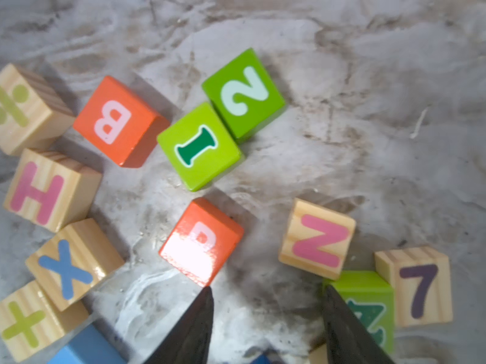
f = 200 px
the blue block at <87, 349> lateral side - Left
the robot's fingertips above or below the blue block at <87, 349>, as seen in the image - Above
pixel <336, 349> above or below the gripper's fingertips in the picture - Below
